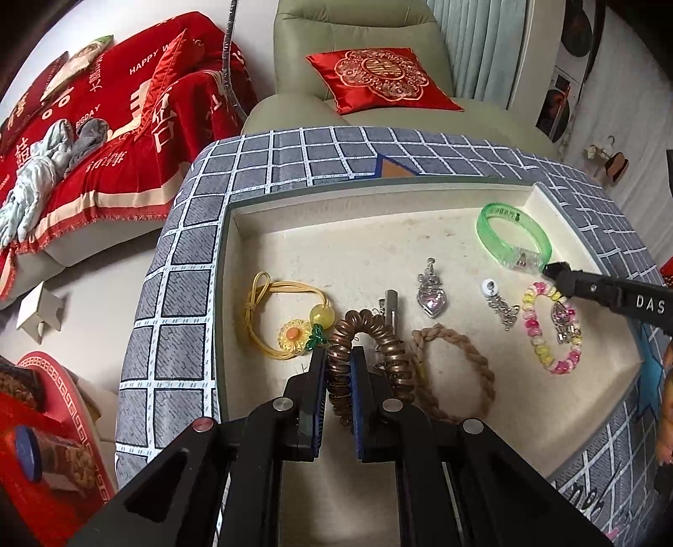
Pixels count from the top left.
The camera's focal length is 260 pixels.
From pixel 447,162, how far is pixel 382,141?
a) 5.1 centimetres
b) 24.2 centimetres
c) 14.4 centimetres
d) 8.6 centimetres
d
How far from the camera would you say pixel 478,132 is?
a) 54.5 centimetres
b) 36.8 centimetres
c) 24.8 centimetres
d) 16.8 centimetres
a
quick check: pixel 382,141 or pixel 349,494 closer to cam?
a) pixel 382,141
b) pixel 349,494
b
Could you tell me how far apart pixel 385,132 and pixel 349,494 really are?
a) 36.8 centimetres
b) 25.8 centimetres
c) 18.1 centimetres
a
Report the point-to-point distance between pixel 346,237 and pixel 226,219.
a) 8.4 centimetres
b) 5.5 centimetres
a
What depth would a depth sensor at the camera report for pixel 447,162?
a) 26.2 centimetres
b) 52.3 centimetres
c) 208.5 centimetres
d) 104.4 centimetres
a
